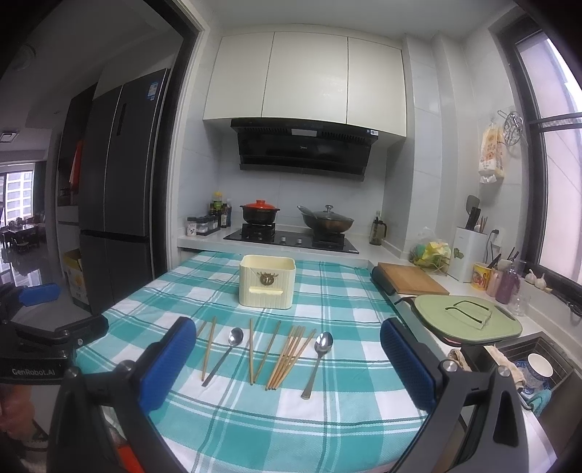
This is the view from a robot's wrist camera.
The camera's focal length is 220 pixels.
Prompt: To get to the cutting board @ <409, 279>, must the red-lidded pot @ <259, 212> move right or left in the picture?
Response: right

Prompt: Relative to the cutting board @ <409, 279>, where is the larger spoon @ <235, 337> along the camera's left/right, up/down and forward/back axes? Give it in cm. Count right and up and forward as positive.
Response: (-55.3, -8.5, -26.4)

Prompt: If the larger spoon @ <235, 337> were pushed to the red-lidded pot @ <259, 212>, would it move closer to the viewer or farther from the viewer?
Response: farther

